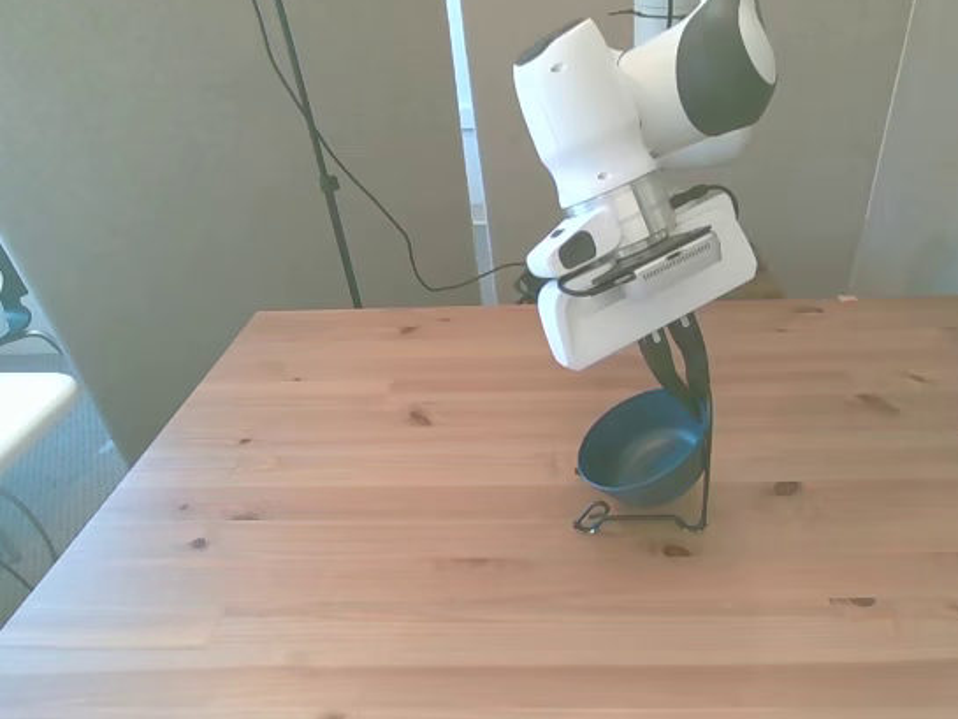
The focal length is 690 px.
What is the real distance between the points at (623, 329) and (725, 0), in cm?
27.2
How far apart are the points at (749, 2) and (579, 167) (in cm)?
20.4
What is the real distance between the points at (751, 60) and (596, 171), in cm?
14.5
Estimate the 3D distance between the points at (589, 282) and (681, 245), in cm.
9.2
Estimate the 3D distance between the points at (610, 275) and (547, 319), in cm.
6.4
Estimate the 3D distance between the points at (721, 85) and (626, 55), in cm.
10.6
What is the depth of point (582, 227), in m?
0.55
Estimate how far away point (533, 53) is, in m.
0.53
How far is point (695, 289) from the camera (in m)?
0.60
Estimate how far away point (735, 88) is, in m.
0.53
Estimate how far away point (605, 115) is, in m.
0.53
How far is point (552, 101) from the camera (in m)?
0.53
